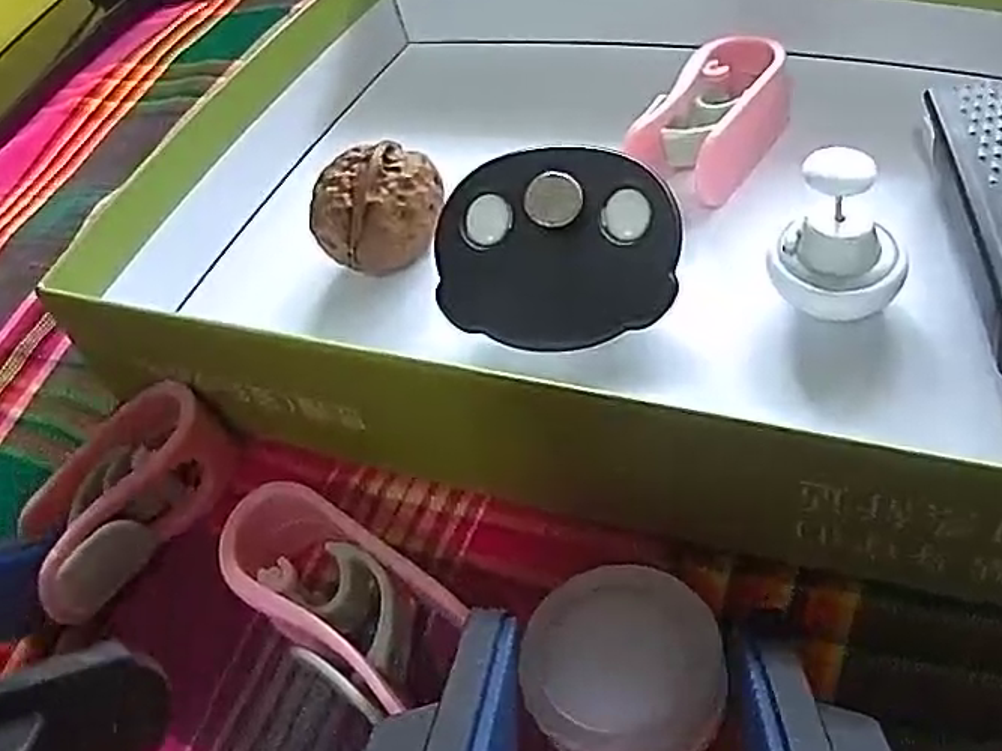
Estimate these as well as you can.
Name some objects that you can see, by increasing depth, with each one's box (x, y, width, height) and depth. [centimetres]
pink clip: [219, 482, 250, 234], 14.2 cm
white plastic knob: [802, 147, 75, 54], 14.7 cm
pink clip: [20, 382, 216, 244], 15.5 cm
black oval plastic part: [434, 147, 250, 204], 16.6 cm
brown walnut: [309, 141, 136, 134], 18.1 cm
pink clip: [622, 36, 167, 174], 19.4 cm

